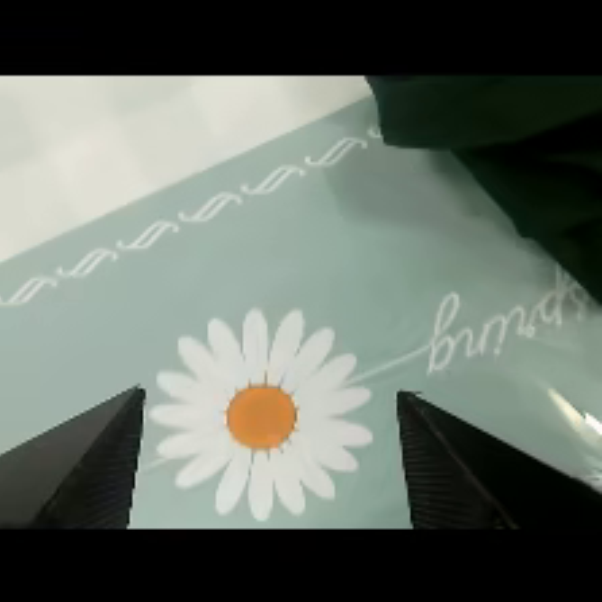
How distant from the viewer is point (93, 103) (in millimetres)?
319

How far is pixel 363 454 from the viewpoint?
36.4 cm

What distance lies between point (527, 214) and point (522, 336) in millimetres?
69

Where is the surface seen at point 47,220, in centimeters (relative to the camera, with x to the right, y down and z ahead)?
(-12.9, -4.1, 32.7)

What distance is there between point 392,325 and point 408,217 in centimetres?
5.8

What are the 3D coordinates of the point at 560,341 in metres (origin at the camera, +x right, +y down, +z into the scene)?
(0.142, 0.022, 0.360)

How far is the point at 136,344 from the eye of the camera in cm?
34.2

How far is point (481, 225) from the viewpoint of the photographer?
0.345 meters

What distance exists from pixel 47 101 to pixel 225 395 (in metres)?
0.175

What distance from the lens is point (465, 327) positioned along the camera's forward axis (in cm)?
35.5

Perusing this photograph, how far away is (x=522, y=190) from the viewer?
0.327 m

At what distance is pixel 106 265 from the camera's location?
334 mm

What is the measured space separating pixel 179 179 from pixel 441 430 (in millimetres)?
256

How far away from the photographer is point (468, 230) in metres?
0.345

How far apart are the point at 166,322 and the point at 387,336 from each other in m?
0.119

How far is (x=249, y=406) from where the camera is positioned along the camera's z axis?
0.353 metres

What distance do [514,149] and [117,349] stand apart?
0.226m

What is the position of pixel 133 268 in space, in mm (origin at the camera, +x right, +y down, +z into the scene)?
(-87, -17, 335)
